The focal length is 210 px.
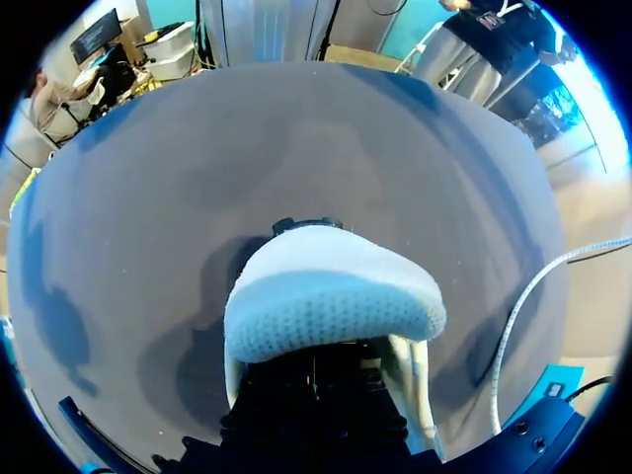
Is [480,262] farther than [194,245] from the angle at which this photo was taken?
Yes

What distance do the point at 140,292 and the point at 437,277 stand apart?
25.3 cm

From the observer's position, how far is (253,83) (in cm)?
17.5

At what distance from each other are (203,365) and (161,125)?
0.230 meters

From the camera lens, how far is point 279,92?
0.176 metres

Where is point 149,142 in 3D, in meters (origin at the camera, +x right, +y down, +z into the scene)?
(-0.167, -0.101, 0.144)

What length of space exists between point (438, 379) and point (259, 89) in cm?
34.8

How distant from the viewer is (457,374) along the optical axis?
146 mm

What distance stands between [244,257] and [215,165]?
8.1cm

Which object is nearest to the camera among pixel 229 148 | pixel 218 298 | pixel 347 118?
pixel 218 298

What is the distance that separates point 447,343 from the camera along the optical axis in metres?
0.151

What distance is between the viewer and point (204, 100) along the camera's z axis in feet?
0.532

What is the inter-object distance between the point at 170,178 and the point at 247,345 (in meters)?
0.163

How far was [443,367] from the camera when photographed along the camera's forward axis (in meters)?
0.146

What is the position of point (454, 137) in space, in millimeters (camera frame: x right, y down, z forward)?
(189, -140, 208)

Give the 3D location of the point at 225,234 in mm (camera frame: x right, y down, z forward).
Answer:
(-64, -5, 142)

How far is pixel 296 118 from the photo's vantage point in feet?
0.561

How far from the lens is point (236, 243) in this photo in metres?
0.142

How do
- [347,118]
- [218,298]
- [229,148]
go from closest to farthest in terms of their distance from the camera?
[218,298] → [229,148] → [347,118]

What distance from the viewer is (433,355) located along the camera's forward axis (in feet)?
0.482

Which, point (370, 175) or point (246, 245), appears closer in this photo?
point (246, 245)

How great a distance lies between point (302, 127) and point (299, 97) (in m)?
0.047

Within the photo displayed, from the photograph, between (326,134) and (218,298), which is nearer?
(218,298)
